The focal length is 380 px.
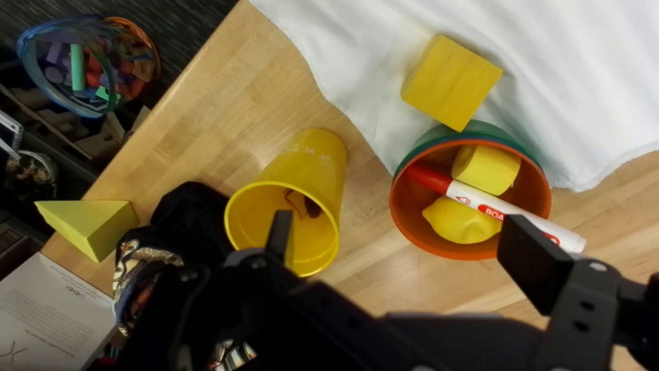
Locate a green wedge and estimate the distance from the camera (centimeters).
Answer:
(87,221), 43.1 centimeters

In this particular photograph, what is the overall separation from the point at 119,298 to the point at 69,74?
128.0 centimetres

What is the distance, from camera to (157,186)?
0.44 meters

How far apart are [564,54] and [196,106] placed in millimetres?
324

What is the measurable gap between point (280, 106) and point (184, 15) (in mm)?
1165

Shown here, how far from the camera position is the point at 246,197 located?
280 millimetres

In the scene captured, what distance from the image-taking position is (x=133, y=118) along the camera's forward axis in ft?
4.72

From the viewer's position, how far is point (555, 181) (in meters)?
0.32

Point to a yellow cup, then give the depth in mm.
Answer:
(314, 160), 298 mm

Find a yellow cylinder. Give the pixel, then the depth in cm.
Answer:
(486, 167), 28.2 cm

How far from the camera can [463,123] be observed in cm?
27.1

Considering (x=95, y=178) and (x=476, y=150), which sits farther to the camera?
(x=95, y=178)

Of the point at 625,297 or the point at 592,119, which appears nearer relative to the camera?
the point at 625,297

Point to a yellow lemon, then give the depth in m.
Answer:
(460,221), 0.311 m

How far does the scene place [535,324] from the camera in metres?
0.43

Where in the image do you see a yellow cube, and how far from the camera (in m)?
[453,82], 0.264 m

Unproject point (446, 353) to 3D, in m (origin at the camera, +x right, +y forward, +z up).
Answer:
(0.025, 0.082, -0.037)

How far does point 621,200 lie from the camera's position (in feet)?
1.12

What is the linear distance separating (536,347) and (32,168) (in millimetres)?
1396

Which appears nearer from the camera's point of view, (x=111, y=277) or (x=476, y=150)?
(x=476, y=150)

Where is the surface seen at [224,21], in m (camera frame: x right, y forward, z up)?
(-0.092, 0.330, 0.143)

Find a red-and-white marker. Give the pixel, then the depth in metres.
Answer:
[476,198], 0.296 metres

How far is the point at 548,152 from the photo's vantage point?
30.9 cm
